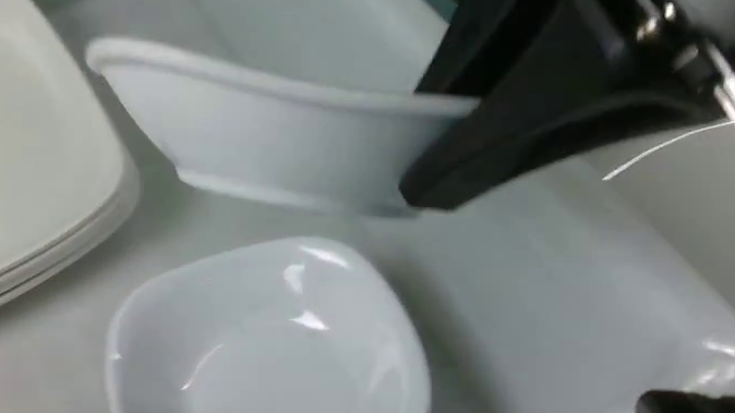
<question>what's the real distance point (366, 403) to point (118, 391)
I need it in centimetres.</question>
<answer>Approx. 9.9 centimetres.</answer>
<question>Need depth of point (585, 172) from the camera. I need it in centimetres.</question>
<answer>Approx. 35.8 centimetres.</answer>
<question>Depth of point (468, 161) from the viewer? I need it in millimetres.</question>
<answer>Approx. 226 millimetres.</answer>
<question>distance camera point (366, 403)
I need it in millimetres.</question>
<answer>Approx. 400 millimetres.</answer>
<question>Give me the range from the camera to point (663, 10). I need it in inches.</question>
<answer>Approx. 7.3 inches.</answer>
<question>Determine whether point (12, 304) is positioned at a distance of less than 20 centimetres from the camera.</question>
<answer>No.</answer>
